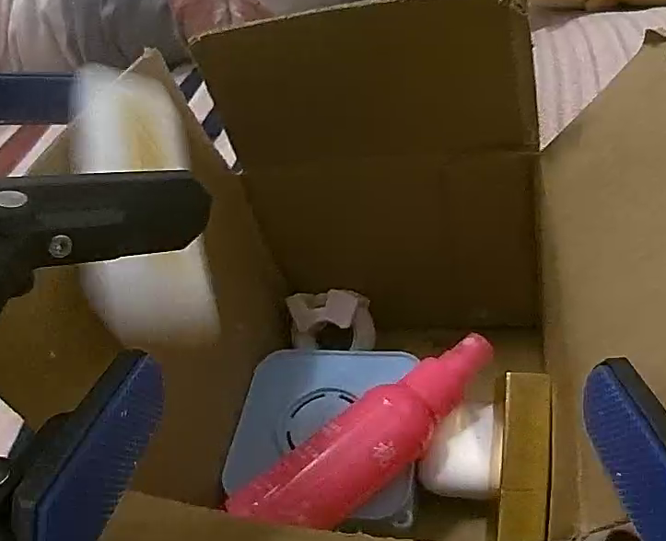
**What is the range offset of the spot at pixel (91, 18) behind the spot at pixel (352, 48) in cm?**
41cm.

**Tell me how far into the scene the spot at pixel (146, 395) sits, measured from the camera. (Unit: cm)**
11cm.

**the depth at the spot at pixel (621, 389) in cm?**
9cm.

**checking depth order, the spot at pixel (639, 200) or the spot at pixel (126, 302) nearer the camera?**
The spot at pixel (639, 200).

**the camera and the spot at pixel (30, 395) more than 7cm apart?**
Yes.

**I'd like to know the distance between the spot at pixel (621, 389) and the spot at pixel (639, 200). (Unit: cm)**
7cm.

